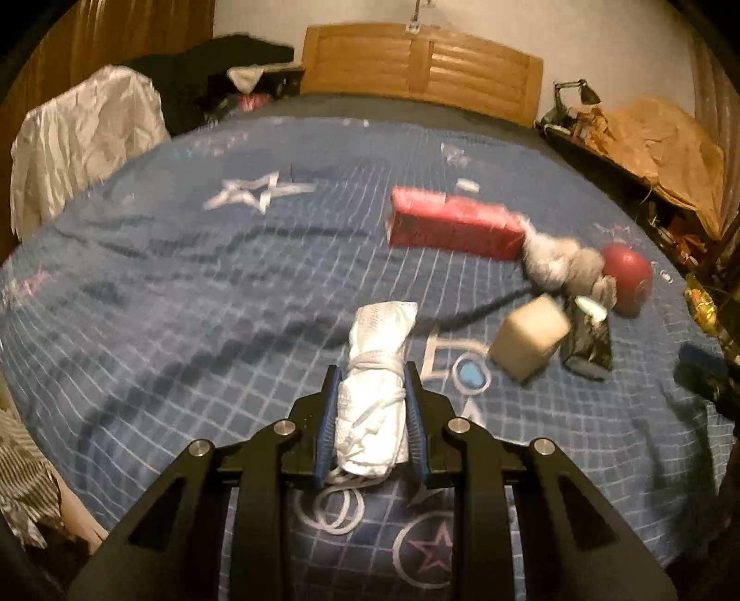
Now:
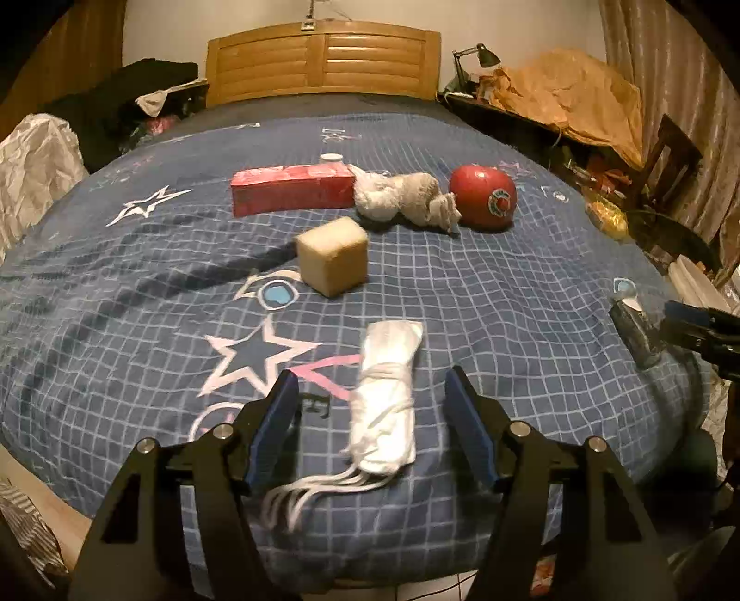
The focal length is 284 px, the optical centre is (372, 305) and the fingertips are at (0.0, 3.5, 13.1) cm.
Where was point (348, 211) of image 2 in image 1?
[509, 265]
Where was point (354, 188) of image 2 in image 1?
[527, 248]
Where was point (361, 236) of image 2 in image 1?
[565, 327]
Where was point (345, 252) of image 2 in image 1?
[556, 345]
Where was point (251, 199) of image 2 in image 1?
[416, 230]
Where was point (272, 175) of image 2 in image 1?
[440, 208]
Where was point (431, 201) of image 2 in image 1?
[595, 283]
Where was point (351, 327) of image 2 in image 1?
[548, 426]
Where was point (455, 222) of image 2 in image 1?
[609, 307]
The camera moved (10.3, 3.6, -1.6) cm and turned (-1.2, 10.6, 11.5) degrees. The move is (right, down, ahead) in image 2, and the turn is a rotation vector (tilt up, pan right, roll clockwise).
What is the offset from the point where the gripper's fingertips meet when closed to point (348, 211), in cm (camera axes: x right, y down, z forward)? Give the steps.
In image 1: (509, 265)
Lens distortion: too large to triangulate
Estimated depth ≈ 29.0 cm
Right of the camera ≈ -2.6 cm
Down from the camera ≈ -10.0 cm
From the fingertips = (right, down, depth) − fingertips = (-2.6, -10.0, 29.0) − (0.0, 3.5, 13.1) = (-2.6, -13.5, 15.9) cm
Between the fingers? no
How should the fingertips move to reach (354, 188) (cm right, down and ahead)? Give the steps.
In image 1: (527, 248)
Lens distortion: too large to triangulate
Estimated depth ≈ 26.3 cm
Right of the camera ≈ -1.8 cm
Down from the camera ≈ -11.5 cm
From the fingertips = (right, down, depth) − fingertips = (-1.8, -11.5, 26.3) − (0.0, 3.5, 13.1) = (-1.8, -15.0, 13.2) cm
Between the fingers? no
